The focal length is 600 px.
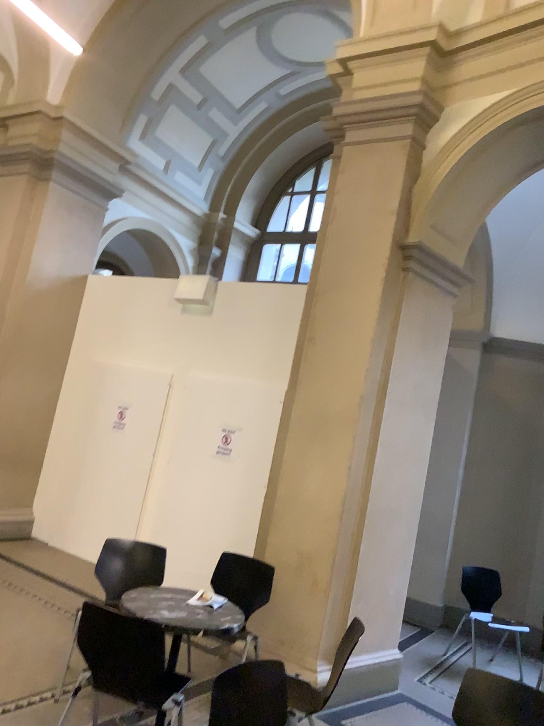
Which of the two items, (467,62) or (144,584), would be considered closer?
(144,584)

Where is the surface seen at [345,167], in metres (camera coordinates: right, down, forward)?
(0.56, -1.48, 4.64)

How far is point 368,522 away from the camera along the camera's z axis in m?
4.23

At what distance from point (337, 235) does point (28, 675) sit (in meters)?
3.56

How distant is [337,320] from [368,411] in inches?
27.7

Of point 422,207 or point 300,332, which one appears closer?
point 422,207

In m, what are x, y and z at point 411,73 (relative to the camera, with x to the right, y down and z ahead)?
(1.01, -2.11, 4.45)

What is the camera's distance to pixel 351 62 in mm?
4746

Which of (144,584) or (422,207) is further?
(422,207)

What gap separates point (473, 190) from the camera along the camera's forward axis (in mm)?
4484

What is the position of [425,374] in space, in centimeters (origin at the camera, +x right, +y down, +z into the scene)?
(114, 10, 455)

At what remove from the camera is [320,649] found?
399cm

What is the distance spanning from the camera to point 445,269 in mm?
4719

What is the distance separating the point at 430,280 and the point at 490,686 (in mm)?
2836

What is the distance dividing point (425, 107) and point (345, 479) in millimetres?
2729

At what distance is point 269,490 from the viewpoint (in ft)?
14.8

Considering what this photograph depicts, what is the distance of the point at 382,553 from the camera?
4.38 meters

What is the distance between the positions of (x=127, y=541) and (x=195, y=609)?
46.3 inches

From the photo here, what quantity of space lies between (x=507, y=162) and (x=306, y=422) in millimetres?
2377

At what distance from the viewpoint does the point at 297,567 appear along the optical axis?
4164 mm

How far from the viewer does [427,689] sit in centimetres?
451
